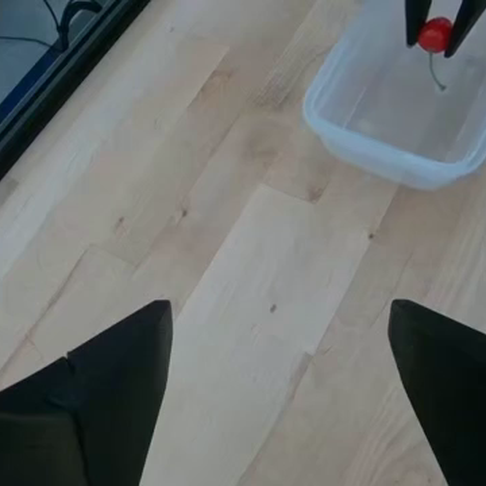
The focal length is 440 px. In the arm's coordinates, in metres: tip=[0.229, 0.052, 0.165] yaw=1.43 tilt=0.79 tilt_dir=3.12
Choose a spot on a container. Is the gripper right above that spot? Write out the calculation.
Container: pixel (412, 130)
Where the gripper would land: (296, 399)
Offset right in the image: about 0.099 m
Offset up in the image: about 0.193 m
Image right, in the arm's axes = (cos(yaw), sin(yaw)) = (cos(1.43), sin(1.43)) = (0.140, 0.990)
Image up, in the arm's axes = (-sin(yaw), cos(yaw)) = (-0.990, 0.140)
Move = offset right * image right + offset up * image up = 0.099 * (0.140, 0.990) + 0.193 * (-0.990, 0.140) = (-0.177, 0.125) m
New position = tip + move = (0.229, 0.052) + (-0.177, 0.125) = (0.052, 0.177) m
Distance to move = sqrt((-0.177)^2 + 0.125^2) = 0.217 m
Lined up (within 0.02 m)? 0.217 >= 0.02, so no
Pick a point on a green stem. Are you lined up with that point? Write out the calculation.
Green stem: pixel (439, 85)
Where the gripper would land: (296, 399)
Offset right in the image: about 0.127 m
Offset up in the image: about 0.233 m
Image right, in the arm's axes = (cos(yaw), sin(yaw)) = (cos(1.43), sin(1.43)) = (0.140, 0.990)
Image up, in the arm's axes = (-sin(yaw), cos(yaw)) = (-0.990, 0.140)
Move = offset right * image right + offset up * image up = 0.127 * (0.140, 0.990) + 0.233 * (-0.990, 0.140) = (-0.213, 0.158) m
New position = tip + move = (0.229, 0.052) + (-0.213, 0.158) = (0.016, 0.210) m
Distance to move = sqrt((-0.213)^2 + 0.158^2) = 0.265 m
Lined up (within 0.02 m)? 0.265 >= 0.02, so no
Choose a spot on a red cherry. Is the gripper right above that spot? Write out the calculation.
Red cherry: pixel (434, 38)
Where the gripper would land: (296, 399)
Offset right in the image: about 0.115 m
Offset up in the image: about 0.245 m
Image right, in the arm's axes = (cos(yaw), sin(yaw)) = (cos(1.43), sin(1.43)) = (0.140, 0.990)
Image up, in the arm's axes = (-sin(yaw), cos(yaw)) = (-0.990, 0.140)
Move = offset right * image right + offset up * image up = 0.115 * (0.140, 0.990) + 0.245 * (-0.990, 0.140) = (-0.226, 0.148) m
New position = tip + move = (0.229, 0.052) + (-0.226, 0.148) = (0.003, 0.200) m
Distance to move = sqrt((-0.226)^2 + 0.148^2) = 0.270 m
Lined up (within 0.02 m)? 0.270 >= 0.02, so no
